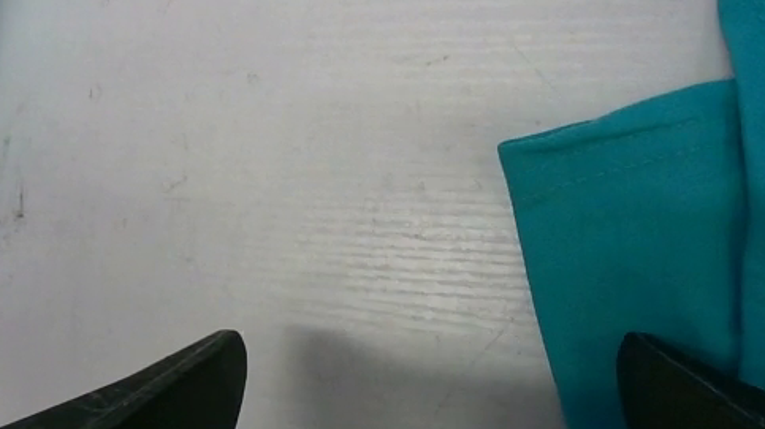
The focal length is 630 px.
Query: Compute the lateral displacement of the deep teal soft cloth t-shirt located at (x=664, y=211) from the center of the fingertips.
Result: right 0.058 meters
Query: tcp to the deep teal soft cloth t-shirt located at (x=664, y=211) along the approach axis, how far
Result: 0.020 meters
